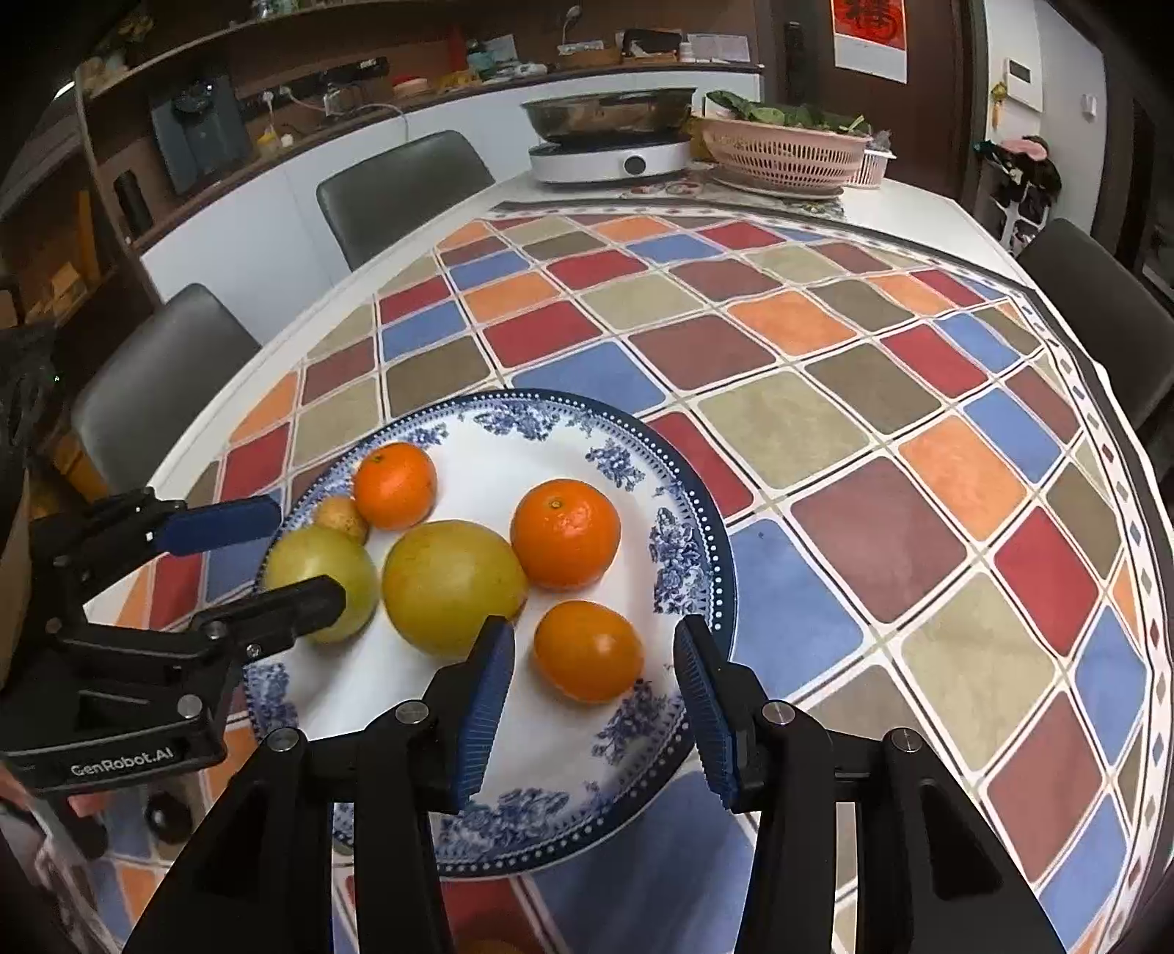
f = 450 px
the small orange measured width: 3.5 centimeters.
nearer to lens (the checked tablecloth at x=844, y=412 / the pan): The checked tablecloth.
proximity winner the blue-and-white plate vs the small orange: The small orange.
